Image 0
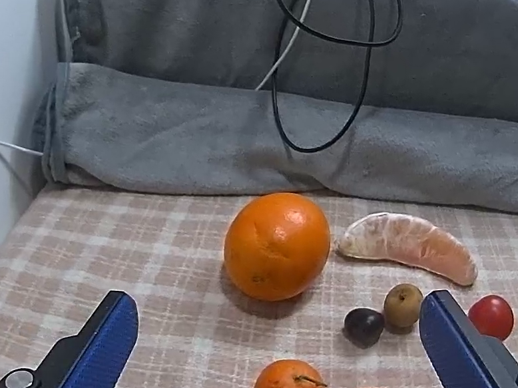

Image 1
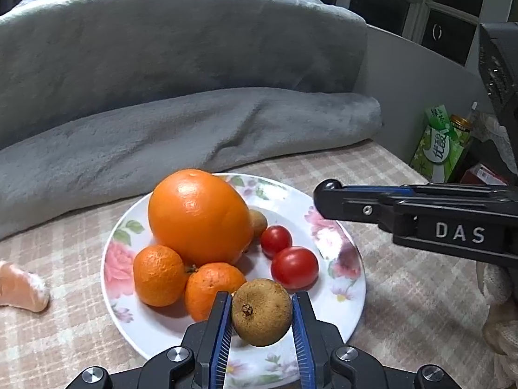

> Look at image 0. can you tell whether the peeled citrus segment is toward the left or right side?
right
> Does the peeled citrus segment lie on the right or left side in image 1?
left
